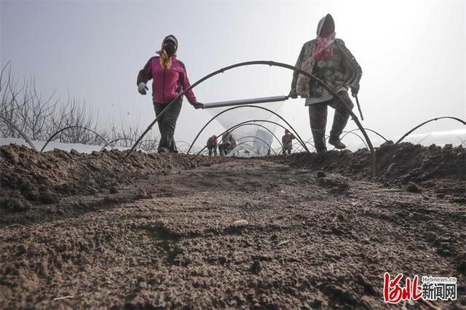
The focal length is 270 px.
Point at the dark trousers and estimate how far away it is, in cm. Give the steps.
Pixel: (322, 118)
Edge pixels: (314, 145), (347, 92)
Apparent span = √((347 − 314)² + (145 − 92)²) = 62 px
True span ≈ 77.2 cm
Depth = focal length × true span ÷ apparent span = 270 × 77.2 ÷ 62 = 336.2 cm
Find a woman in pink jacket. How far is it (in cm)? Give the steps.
Pixel: (166, 90)
Edge pixels: (166, 36), (170, 151)
Apparent span = √((170 − 166)² + (151 − 36)²) = 115 px
True span ≈ 148.7 cm
Depth = focal length × true span ÷ apparent span = 270 × 148.7 ÷ 115 = 349.1 cm
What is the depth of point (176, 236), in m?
1.210
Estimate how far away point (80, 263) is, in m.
1.074
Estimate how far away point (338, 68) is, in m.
3.198
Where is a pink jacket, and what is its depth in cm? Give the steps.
Pixel: (166, 80)
Edge pixels: (143, 68), (196, 100)
Apparent span = √((196 − 143)² + (100 − 68)²) = 62 px
True span ≈ 81.3 cm
Depth = focal length × true span ÷ apparent span = 270 × 81.3 ÷ 62 = 354.0 cm
